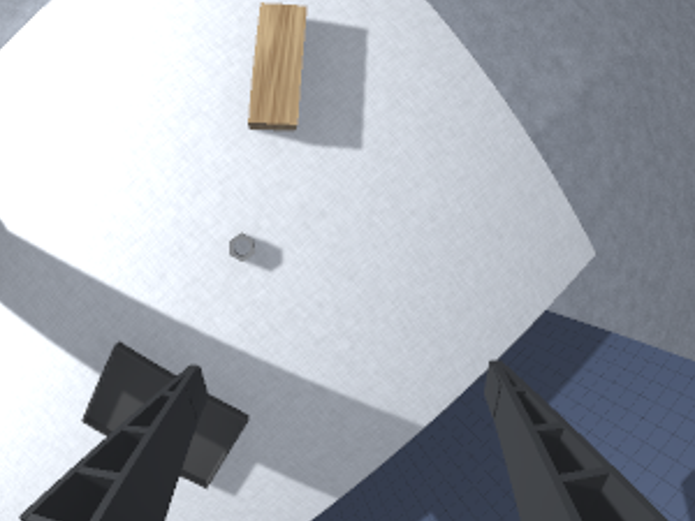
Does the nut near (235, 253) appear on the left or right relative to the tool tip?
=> That's left.
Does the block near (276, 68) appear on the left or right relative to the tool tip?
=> That's left.
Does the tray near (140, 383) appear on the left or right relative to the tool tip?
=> That's left.
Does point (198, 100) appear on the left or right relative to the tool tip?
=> That's left.
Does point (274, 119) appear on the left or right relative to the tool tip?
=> That's left.
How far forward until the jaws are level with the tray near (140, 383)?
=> Looks like 21.1cm.
